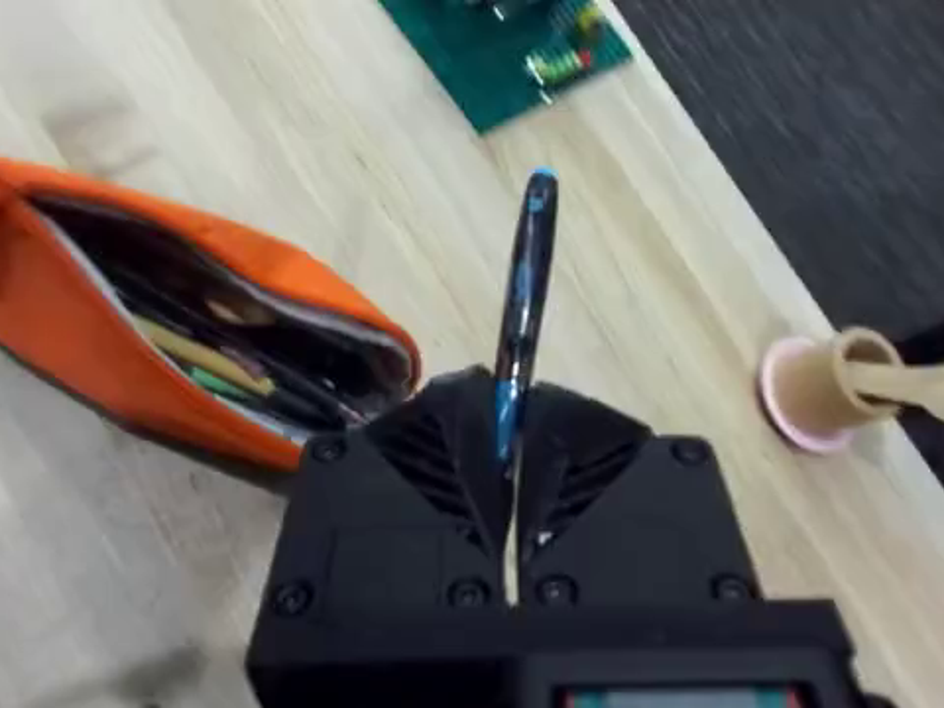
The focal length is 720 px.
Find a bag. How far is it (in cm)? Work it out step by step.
Location: (166, 311)
Edge pixels: (108, 411), (184, 207)
Apparent span = sqrt((184 - 108)**2 + (411 - 207)**2) = 218 px
Physical span ~ 9.5 cm
Depth = focal length * physical span / apparent span = 720 * 9.5 / 218 = 31.4 cm
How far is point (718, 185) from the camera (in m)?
0.55
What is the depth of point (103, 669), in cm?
31.3
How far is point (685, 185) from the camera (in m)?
0.53
